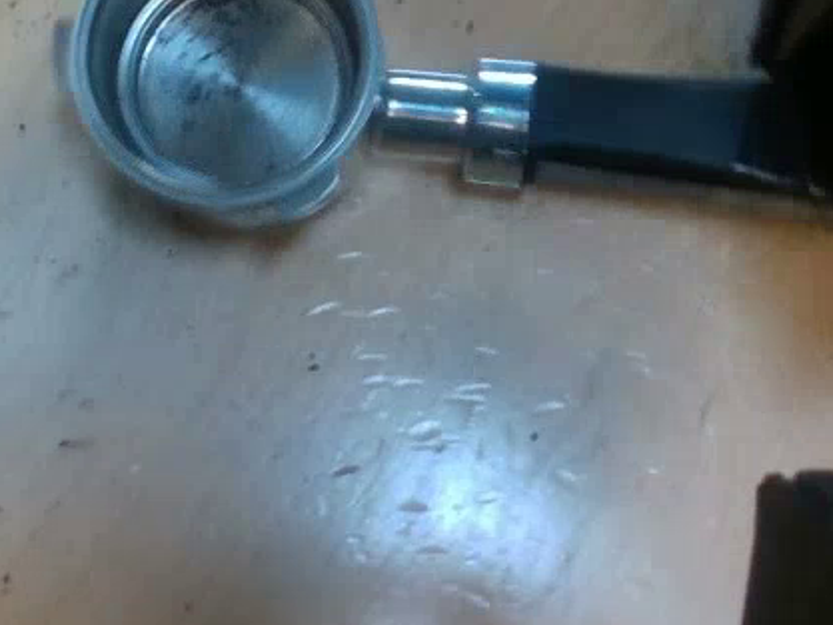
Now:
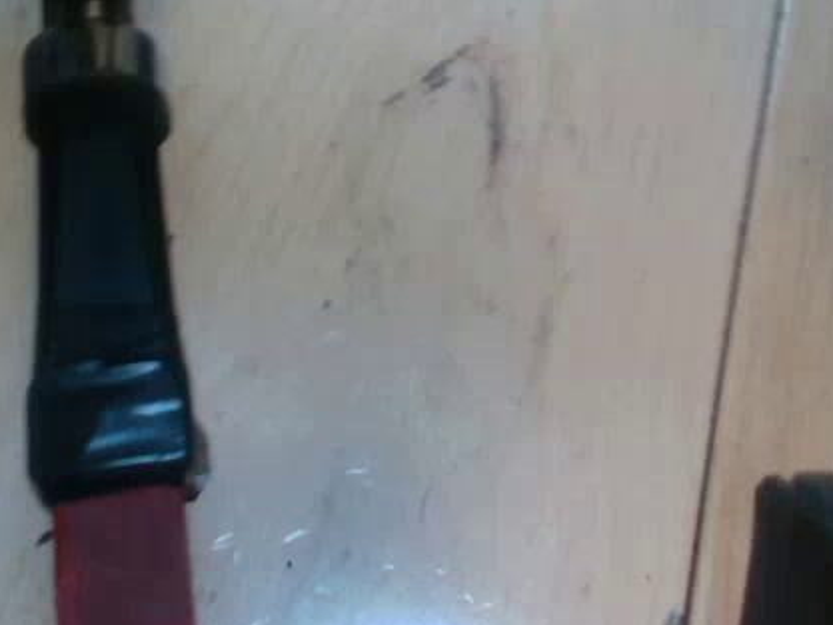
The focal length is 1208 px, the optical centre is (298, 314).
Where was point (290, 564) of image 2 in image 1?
[531, 439]
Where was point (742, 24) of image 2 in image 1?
out of view
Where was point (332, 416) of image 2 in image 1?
[617, 284]
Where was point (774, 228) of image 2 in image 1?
out of view
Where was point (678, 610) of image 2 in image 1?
out of view
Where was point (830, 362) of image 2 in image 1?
out of view
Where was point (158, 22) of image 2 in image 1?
out of view
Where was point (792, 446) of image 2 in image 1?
out of view
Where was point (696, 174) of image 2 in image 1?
out of view
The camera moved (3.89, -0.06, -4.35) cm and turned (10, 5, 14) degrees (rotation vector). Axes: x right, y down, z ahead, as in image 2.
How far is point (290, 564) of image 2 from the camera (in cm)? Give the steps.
Match in image 1: (531, 439)
Lens distortion: small
With the camera's turn undone = (531, 439) rotated by (-10, -5, -14) degrees = (479, 604)
Shift in x = 479 − 290 = 189 px
Pixels from centre = 479 − 298 = 181 px
Depth = (focal length × move right − pixels from centre × move ahead) / shift = (1208 × 3.89 − 181 × (-4.35)) / 189 = (4699.12 − (-787.35)) / 189 = 5486.47 / 189 = 29.0 cm
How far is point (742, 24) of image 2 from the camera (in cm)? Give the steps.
Match in image 1: out of view, so can't triangulate
Estimated depth ≈ 35.4 cm
